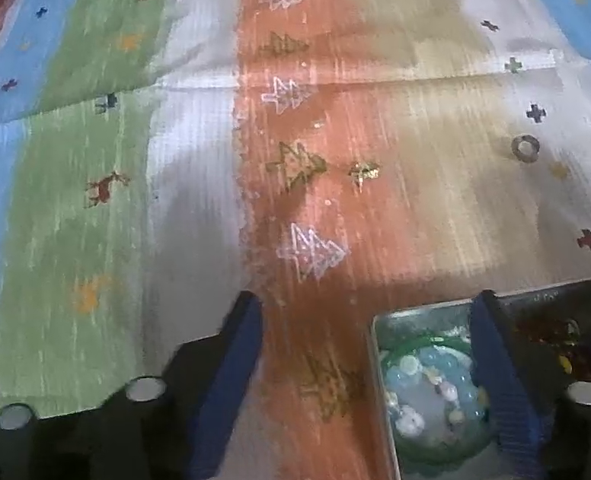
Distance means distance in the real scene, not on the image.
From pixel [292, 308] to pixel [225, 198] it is 87 millimeters.
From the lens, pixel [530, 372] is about 82 millimeters away.
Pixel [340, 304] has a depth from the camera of 271 millimeters.
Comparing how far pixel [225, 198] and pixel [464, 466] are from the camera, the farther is pixel [225, 198].
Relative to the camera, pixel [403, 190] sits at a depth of 304 millimeters.
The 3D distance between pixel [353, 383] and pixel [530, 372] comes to 173 millimeters.
